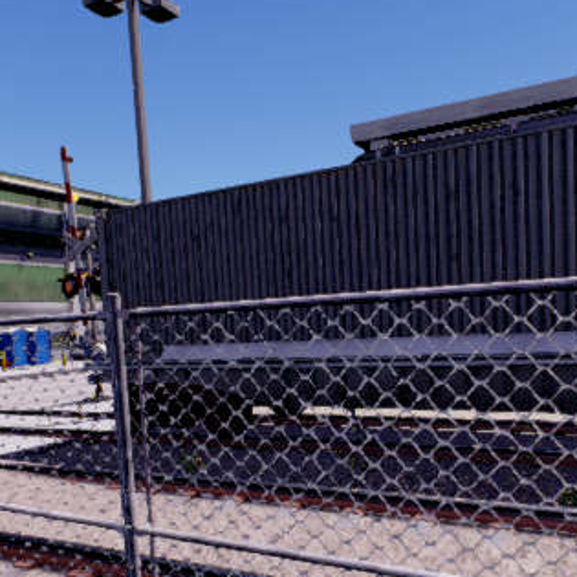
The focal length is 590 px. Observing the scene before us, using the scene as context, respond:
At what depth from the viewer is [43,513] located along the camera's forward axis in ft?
10.2

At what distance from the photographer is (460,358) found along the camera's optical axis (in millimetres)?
7114

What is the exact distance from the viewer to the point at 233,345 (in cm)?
921

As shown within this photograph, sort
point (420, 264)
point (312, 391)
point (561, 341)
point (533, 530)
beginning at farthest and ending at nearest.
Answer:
point (312, 391)
point (420, 264)
point (561, 341)
point (533, 530)

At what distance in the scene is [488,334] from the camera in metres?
7.12

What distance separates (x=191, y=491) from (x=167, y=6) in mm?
12699

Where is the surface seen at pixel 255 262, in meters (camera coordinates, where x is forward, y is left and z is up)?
(9.09, 0.46, 0.33)

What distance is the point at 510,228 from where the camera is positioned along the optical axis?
7120 millimetres

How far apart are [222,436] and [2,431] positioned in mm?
5773

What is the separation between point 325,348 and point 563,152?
3.88 metres

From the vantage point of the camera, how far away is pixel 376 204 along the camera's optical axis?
26.5ft

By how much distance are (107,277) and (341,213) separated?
4.65m

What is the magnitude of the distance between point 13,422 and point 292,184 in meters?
9.73

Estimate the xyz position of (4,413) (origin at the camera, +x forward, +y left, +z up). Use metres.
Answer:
(15.79, 7.40, -3.39)

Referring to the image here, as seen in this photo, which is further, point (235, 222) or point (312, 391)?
point (235, 222)

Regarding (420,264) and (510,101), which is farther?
(510,101)

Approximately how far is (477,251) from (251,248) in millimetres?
3436

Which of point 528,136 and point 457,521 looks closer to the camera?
point 457,521

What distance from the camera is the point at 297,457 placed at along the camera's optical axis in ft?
27.6

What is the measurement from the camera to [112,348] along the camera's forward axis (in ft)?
9.26

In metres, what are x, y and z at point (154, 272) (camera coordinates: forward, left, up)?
(10.24, 2.20, 0.20)

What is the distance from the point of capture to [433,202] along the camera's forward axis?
7629 mm

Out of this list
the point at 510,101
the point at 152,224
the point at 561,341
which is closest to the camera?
the point at 561,341
